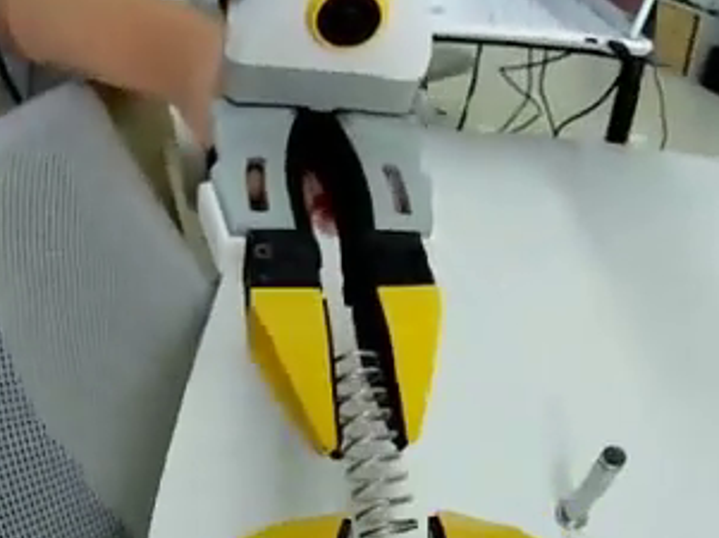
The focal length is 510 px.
is the surface at (244, 44) behind the surface at (693, 108) depth-wise
no
Give me the depth of the surface at (87, 13). (Unit: inches) Round it. Leave out the unit.
9
Tell me the distance from the camera to the surface at (99, 163). (Unit: inches) Round it. Leave out the unit.
10
how far away is the surface at (309, 477) from the camera in this shot
(Unit: inches) Round it. Leave out the unit.
9
When you look at this picture and think about how far things are from the camera, which would you say is nearer, the surface at (333, 532) or the surface at (689, 338)?
surface at (333, 532)
If you stretched a string from the surface at (333, 532) straight to the surface at (693, 108), how long would it be, in inches? Round it. Leave out the unit.
184
Could you work out the distance between the surface at (309, 477) and the surface at (99, 163), in inches? Round it. Leave out the unit.
8
